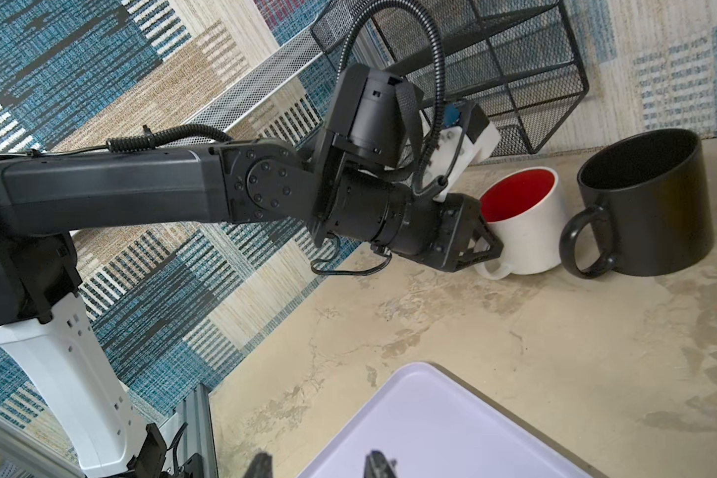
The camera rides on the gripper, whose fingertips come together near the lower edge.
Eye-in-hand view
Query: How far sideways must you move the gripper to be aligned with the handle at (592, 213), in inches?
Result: Right by 9.9 in.
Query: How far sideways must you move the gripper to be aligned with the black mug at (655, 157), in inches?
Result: Right by 12.5 in.
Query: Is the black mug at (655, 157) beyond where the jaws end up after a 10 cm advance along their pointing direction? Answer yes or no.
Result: Yes.
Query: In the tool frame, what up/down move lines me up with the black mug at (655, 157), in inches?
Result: Up by 1.8 in.
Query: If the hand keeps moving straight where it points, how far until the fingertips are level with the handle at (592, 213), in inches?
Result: 9.1 in.
